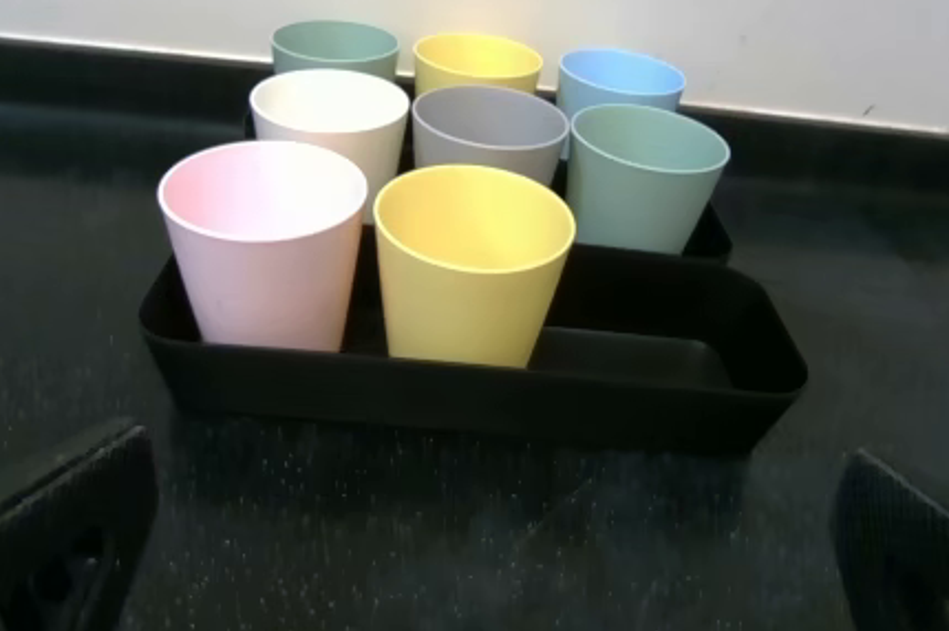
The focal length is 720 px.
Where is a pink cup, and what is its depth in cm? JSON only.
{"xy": [259, 197], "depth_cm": 30.2}
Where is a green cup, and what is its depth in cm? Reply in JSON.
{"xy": [665, 146], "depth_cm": 39.3}
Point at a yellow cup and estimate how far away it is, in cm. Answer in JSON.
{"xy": [475, 226], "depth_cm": 31.1}
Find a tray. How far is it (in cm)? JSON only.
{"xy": [656, 347], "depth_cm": 35.8}
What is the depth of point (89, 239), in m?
0.388
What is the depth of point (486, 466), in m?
0.289
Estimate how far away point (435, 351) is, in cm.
27.6
